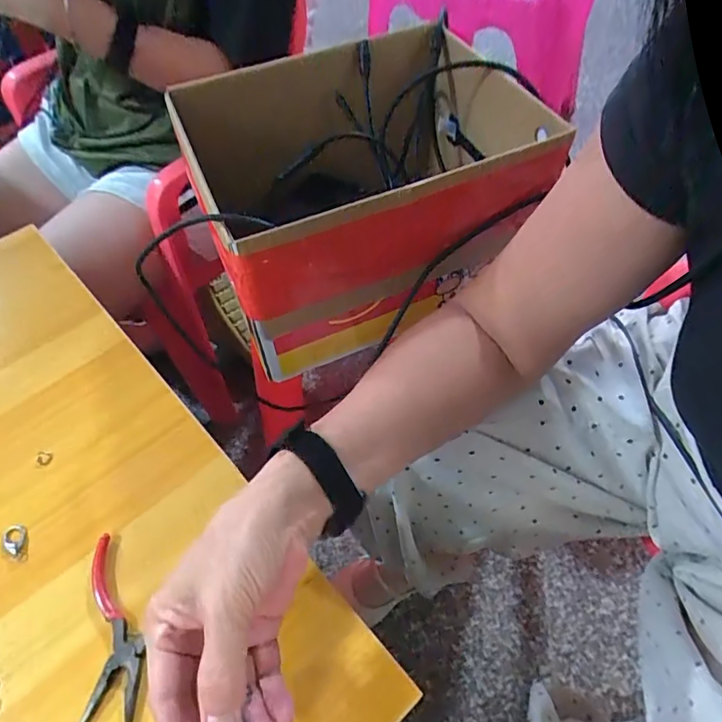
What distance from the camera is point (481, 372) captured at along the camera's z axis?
374 millimetres

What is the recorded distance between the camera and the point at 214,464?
399 millimetres

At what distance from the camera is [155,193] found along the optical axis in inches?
26.34

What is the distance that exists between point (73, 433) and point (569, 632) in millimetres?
737

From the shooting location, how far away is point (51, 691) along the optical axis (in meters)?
0.316

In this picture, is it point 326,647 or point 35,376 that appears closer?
point 326,647

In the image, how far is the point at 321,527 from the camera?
30.3 cm

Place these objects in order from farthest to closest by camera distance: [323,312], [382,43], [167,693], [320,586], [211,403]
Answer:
1. [211,403]
2. [382,43]
3. [323,312]
4. [320,586]
5. [167,693]

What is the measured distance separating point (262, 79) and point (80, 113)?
0.408 meters

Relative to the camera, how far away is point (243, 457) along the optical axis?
0.964m

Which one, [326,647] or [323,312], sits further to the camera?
[323,312]

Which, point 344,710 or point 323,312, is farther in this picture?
point 323,312

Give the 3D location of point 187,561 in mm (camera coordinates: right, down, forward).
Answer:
(-91, 105, 269)

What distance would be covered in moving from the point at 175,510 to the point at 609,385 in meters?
0.373

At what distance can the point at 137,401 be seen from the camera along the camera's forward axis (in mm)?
436

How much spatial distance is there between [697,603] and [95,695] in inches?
17.89

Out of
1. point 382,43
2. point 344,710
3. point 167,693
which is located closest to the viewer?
point 167,693

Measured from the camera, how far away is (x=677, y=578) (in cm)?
48.5

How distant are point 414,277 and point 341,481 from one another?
20.6 cm

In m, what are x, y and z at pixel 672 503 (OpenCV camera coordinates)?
(0.269, 0.123, 0.445)

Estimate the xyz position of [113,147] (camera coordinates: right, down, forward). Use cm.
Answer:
(-34.4, -29.7, 71.4)

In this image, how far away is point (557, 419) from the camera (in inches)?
17.36

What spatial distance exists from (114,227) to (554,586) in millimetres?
851
